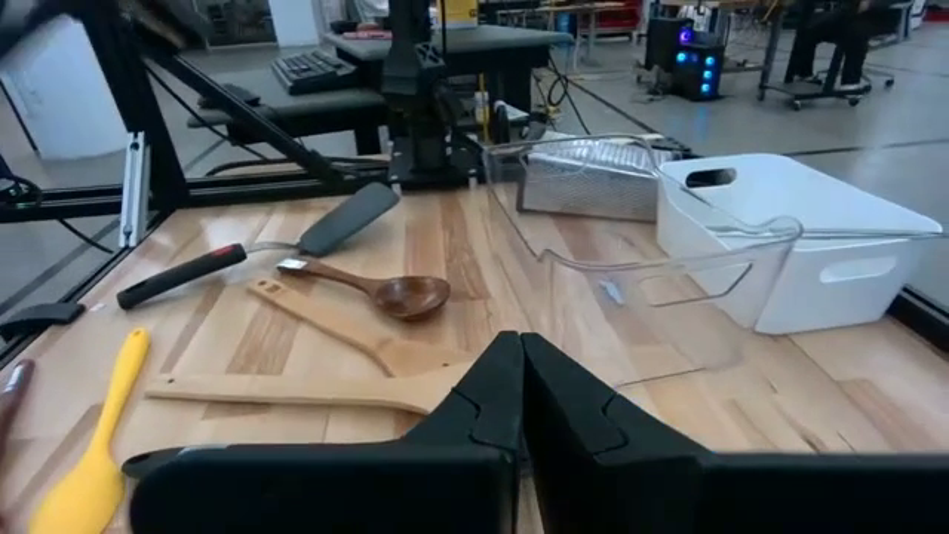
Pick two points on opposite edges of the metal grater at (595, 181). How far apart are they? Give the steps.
Real size ≈ 9.5 cm
Edges: (592, 215), (599, 140)
Size in the image = √((599 − 592)² + (215 − 140)²) = 75 px
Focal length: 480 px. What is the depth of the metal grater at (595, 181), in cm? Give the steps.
Depth = focal length × real size ÷ size in the image = 480 × 9.5 ÷ 75 = 60.8 cm
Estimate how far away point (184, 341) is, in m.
0.406
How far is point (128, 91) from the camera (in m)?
0.580
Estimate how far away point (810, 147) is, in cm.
322.7
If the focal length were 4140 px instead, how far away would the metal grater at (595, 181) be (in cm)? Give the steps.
Depth = focal length × real size ÷ size in the image = 4140 × 9.5 ÷ 75 = 524.4 cm
